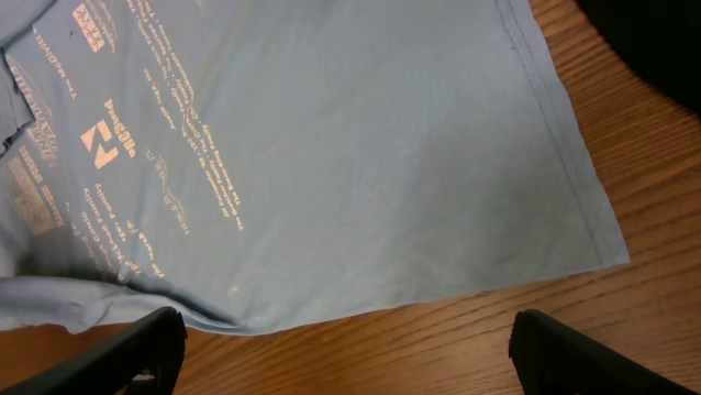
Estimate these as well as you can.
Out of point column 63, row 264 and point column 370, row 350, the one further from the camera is point column 63, row 264.
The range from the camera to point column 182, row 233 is 33.9 centimeters.
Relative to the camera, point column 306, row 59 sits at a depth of 25.6 centimeters.
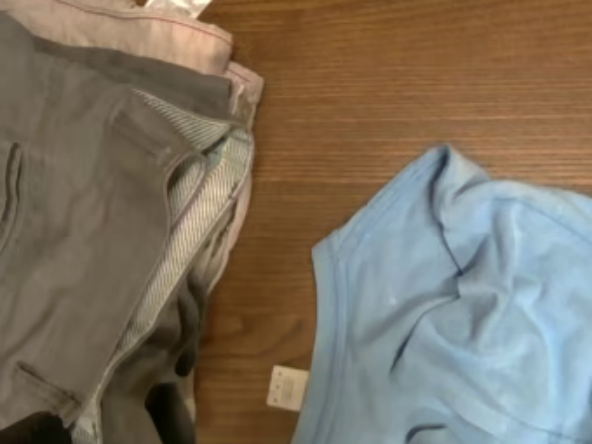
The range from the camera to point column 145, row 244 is 30.0 centimeters.
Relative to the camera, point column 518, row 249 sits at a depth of 34.3 centimeters.
